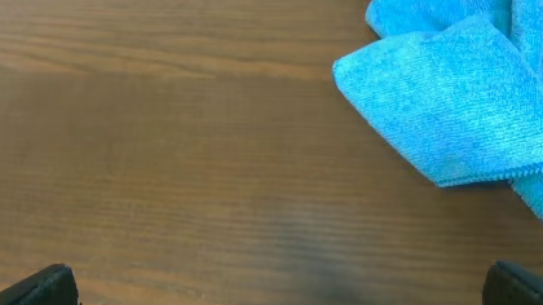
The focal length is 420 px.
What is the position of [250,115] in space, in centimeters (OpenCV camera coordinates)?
(-1.5, -2.6, 29.5)

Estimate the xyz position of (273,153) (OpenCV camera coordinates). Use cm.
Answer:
(0.1, 0.0, 27.4)

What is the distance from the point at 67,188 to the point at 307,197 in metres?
0.150

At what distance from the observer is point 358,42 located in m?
0.338

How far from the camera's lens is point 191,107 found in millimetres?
302

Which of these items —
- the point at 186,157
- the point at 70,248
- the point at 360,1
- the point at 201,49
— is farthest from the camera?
the point at 360,1

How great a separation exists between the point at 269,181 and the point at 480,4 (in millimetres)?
180

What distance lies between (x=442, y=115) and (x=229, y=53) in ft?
0.574

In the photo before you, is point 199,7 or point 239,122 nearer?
point 239,122

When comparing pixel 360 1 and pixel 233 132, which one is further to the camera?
pixel 360 1

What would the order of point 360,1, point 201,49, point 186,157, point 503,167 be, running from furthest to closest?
point 360,1 → point 201,49 → point 186,157 → point 503,167

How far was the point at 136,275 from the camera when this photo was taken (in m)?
0.228

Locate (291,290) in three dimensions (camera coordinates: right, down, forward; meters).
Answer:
(0.010, 0.071, 0.219)

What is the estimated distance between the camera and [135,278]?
0.744 ft

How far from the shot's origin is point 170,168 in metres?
0.270

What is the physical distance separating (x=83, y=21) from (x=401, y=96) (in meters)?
0.288

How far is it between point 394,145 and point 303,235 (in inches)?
3.22

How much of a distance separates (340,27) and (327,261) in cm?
20.7

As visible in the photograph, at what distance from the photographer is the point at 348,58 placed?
29.4 centimetres

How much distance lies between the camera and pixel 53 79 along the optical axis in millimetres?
328

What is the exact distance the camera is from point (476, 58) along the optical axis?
23.5 centimetres

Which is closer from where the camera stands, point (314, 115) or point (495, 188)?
point (495, 188)

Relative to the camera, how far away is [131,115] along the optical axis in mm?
300
